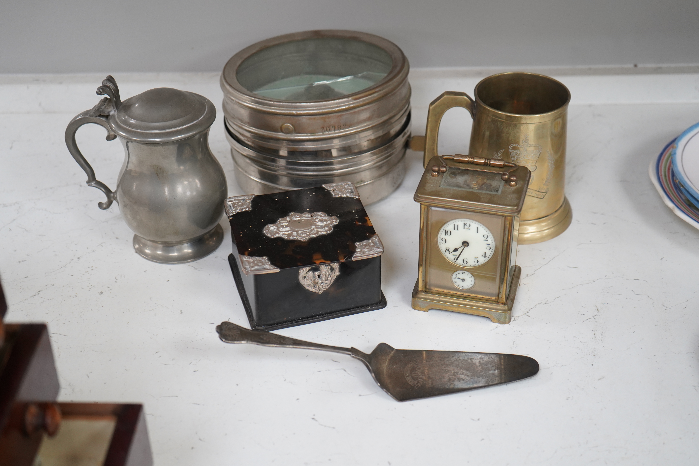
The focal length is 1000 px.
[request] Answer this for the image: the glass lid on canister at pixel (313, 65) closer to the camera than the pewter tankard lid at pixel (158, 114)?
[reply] no
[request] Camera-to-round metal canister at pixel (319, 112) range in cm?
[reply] 83.4 cm
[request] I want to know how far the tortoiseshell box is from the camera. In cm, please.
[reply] 76.1 cm
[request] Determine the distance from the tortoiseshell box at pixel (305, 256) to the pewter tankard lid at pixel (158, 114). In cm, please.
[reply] 16.1 cm
